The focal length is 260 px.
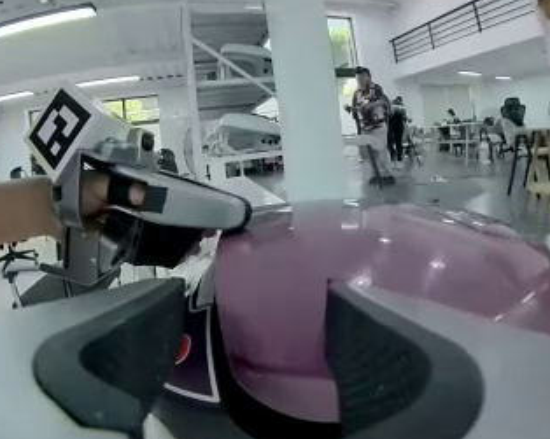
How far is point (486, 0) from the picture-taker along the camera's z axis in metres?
3.644

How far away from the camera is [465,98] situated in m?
5.816

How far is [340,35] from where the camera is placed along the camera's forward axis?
20.654 feet

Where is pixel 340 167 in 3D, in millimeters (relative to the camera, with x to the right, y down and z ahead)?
(331, -254, 1290)

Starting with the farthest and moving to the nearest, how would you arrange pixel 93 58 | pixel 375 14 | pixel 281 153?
pixel 375 14 > pixel 93 58 > pixel 281 153

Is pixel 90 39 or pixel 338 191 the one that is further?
pixel 90 39

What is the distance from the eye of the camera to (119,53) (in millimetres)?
3465

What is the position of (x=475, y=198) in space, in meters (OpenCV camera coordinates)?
(2.106, -0.122, 2.460)

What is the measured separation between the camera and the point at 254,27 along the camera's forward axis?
1417 millimetres

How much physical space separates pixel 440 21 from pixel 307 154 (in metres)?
6.970

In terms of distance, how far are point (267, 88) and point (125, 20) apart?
114.23 inches

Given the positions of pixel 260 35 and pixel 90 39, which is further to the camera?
pixel 90 39

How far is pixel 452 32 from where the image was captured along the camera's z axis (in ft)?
15.304

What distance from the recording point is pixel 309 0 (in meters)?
1.023

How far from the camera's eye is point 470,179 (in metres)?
3.208

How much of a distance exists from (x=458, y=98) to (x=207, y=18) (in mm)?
7365

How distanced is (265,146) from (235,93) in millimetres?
445

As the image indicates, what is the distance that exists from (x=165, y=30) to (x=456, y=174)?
4.902m

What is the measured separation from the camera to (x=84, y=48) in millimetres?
2938

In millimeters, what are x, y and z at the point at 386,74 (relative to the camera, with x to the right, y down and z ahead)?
(3228, -3930, 6401)

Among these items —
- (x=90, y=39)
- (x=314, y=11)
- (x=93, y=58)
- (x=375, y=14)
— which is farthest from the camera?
(x=375, y=14)

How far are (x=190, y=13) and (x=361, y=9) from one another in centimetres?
738.3

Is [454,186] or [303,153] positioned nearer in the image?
[303,153]
